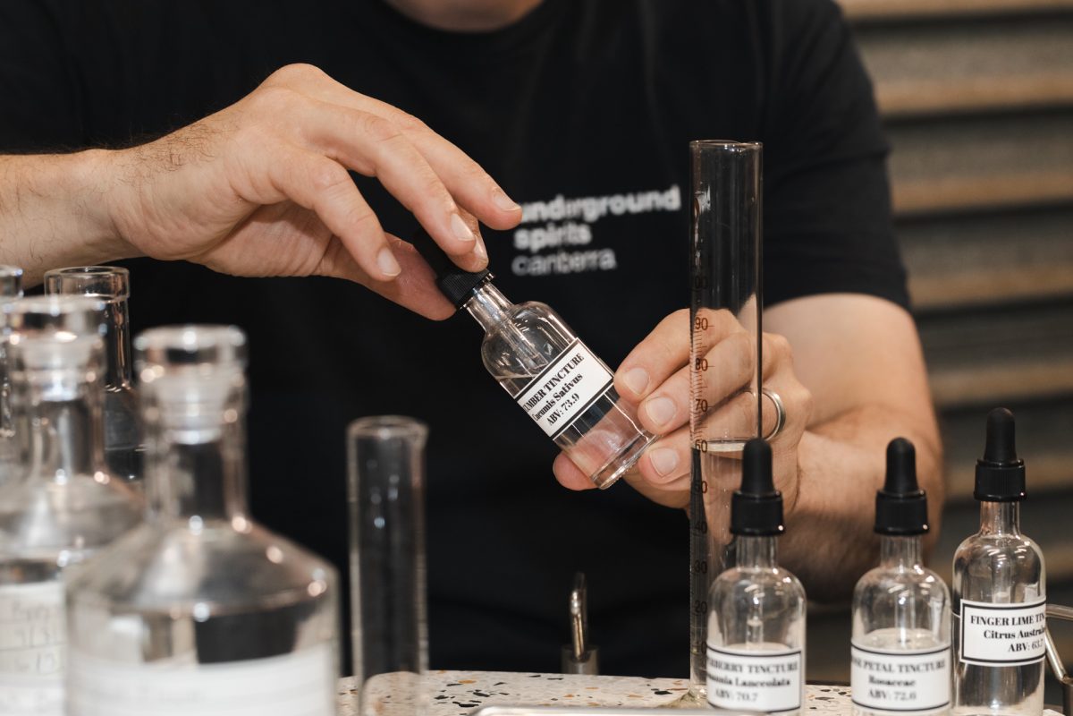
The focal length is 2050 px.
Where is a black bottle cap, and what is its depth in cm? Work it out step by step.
Pixel: (756, 494)
Endpoints: (756, 438), (756, 536)
Span in the image = 536 - 438 = 98 px
Actual span ~ 3.6 cm
Distance = focal length * actual span / span in the image = 2050 * 3.6 / 98 = 75.3 cm
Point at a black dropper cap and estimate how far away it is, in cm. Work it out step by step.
Pixel: (1000, 463)
Endpoints: (999, 501), (1000, 408)
Span in the image = sqrt((1000 - 999)**2 + (501 - 408)**2) = 93 px
Actual span ~ 3.7 cm
Distance = focal length * actual span / span in the image = 2050 * 3.7 / 93 = 81.6 cm
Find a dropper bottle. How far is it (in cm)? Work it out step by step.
Pixel: (546, 371)
Endpoints: (419, 230), (632, 466)
Span in the image = sqrt((632 - 419)**2 + (466 - 230)**2) = 318 px
Actual span ~ 14.3 cm
Distance = focal length * actual span / span in the image = 2050 * 14.3 / 318 = 92.2 cm
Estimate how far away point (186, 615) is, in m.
0.639
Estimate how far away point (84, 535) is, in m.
0.688
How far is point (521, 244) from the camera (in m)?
1.234
